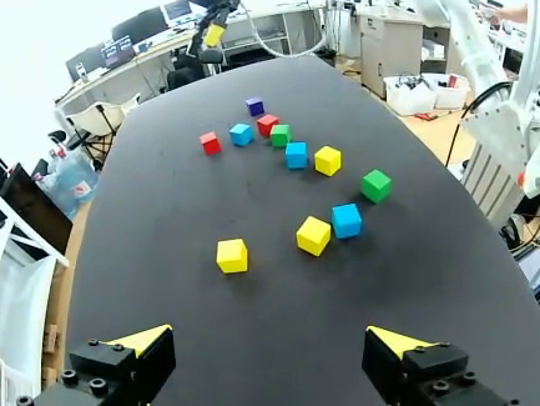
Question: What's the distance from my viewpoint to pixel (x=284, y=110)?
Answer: Approx. 22.4 in

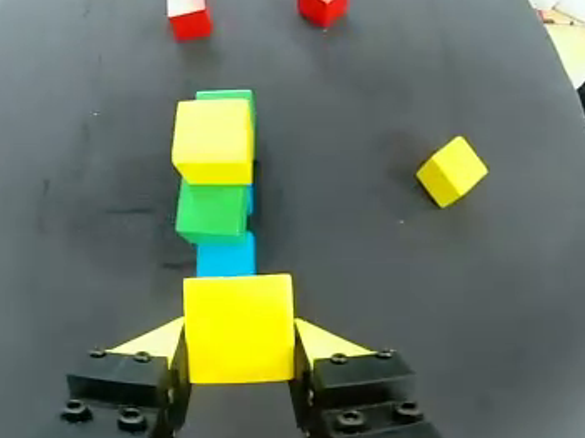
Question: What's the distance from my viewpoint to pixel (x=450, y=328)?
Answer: Approx. 8.3 in

